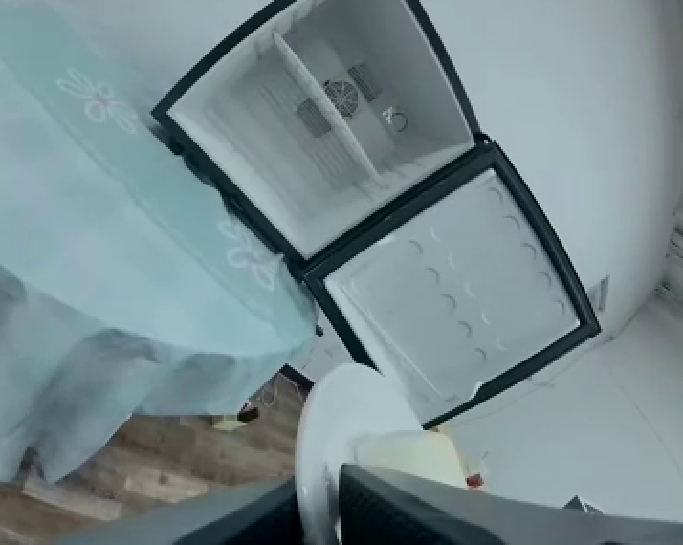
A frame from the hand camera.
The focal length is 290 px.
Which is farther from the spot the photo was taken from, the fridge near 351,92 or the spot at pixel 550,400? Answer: the spot at pixel 550,400
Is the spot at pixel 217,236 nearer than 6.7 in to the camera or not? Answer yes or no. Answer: no
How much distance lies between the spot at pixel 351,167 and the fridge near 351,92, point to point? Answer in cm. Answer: 17 cm
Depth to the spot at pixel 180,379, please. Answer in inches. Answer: 11 in
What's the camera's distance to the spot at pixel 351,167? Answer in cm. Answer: 71 cm
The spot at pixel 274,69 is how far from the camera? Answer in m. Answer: 0.57 m
